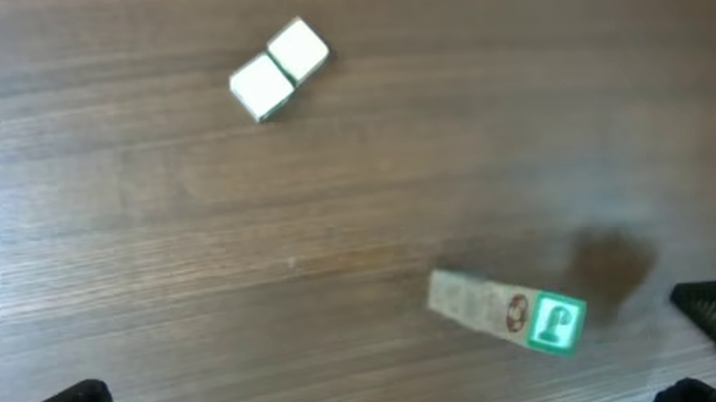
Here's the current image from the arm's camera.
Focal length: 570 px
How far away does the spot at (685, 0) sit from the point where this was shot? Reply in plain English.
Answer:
Roughly 19.6in from the viewpoint.
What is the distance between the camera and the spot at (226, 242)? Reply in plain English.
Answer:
Roughly 15.7in from the viewpoint.
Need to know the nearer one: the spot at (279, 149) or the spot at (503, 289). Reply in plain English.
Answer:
That would be the spot at (503, 289).
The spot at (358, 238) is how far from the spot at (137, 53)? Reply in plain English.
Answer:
roughly 7.8in
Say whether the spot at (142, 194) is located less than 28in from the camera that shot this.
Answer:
Yes
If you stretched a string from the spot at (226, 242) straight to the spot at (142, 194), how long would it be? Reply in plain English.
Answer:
It comes to 2.5in.
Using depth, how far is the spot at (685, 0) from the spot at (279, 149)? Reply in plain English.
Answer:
About 15.4in.
